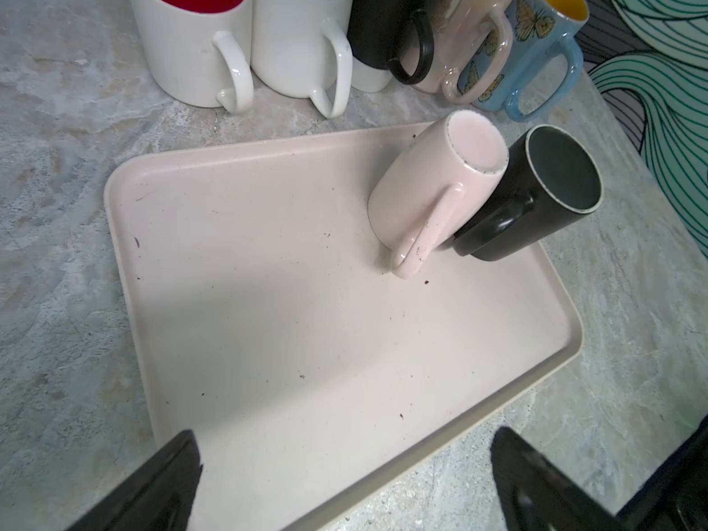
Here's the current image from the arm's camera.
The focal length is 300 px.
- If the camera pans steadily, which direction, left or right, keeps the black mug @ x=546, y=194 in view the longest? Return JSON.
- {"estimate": "right"}
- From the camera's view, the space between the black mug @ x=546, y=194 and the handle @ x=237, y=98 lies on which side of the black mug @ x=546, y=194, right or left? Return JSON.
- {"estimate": "left"}
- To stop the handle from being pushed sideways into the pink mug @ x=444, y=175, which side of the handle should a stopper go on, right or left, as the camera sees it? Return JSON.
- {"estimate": "right"}
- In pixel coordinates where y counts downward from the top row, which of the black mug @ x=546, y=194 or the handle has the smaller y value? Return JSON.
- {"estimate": "the handle"}
